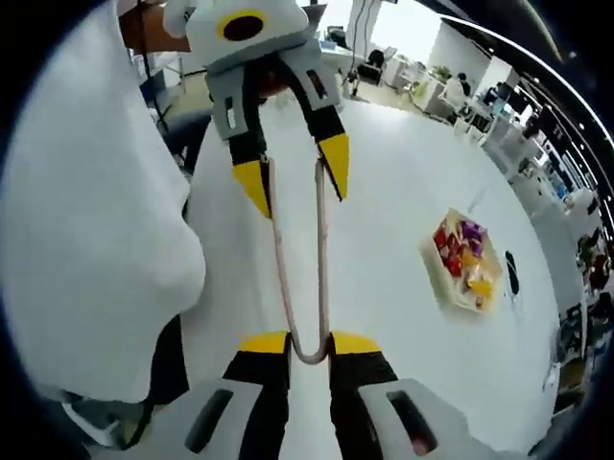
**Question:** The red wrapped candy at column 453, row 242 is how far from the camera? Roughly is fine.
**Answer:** about 30 centimeters

